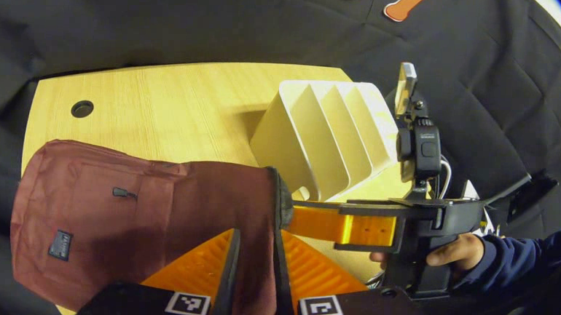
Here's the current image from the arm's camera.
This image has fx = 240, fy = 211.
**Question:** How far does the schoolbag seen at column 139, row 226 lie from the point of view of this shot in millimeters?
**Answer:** Somewhere near 280 mm.

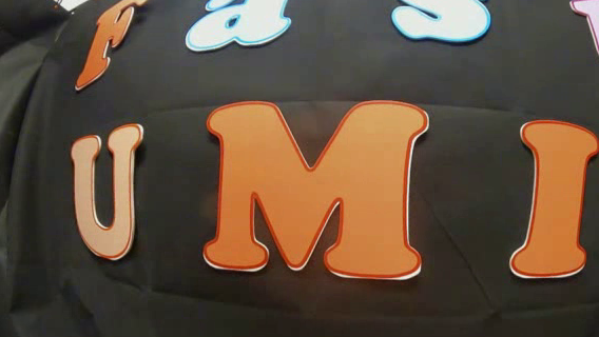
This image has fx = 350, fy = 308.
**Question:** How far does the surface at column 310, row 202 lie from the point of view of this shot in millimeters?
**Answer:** Somewhere near 487 mm.

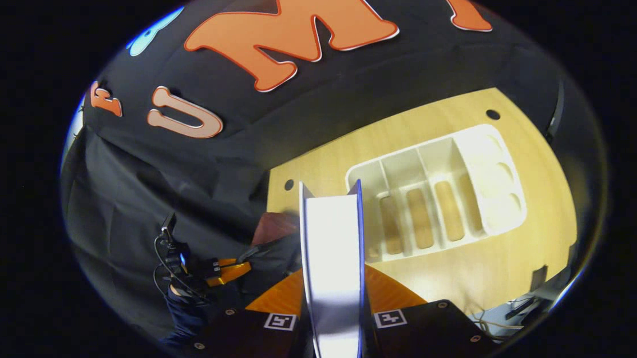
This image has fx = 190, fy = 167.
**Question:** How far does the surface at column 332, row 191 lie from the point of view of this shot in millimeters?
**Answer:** Somewhere near 633 mm.

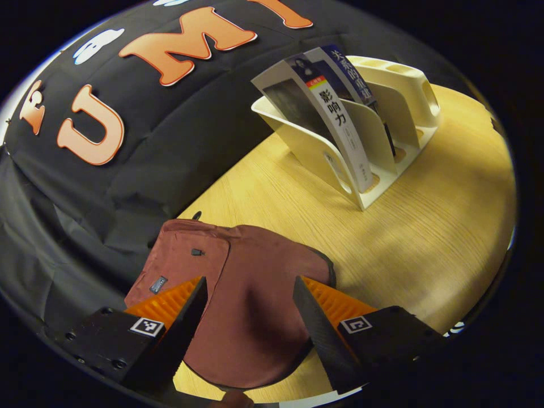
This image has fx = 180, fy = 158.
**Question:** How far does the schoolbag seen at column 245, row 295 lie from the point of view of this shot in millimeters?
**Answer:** Somewhere near 214 mm.

